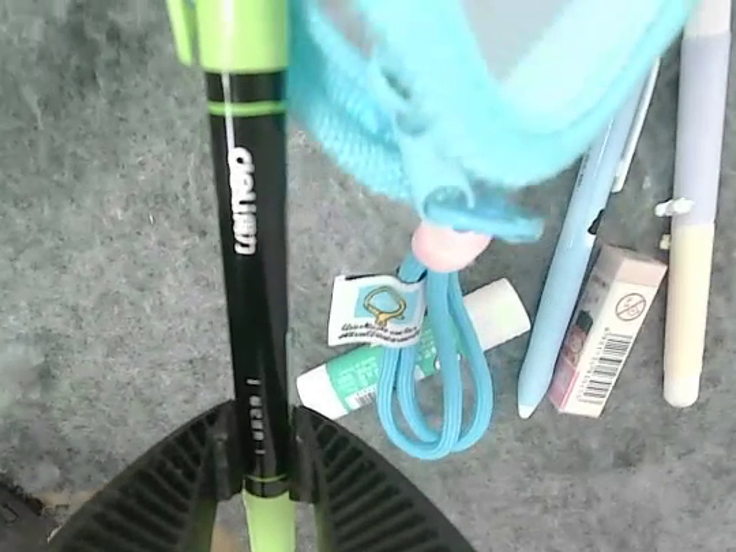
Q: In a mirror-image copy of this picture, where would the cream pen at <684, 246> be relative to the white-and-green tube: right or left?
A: left
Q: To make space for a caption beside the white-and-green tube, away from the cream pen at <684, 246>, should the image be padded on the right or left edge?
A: left
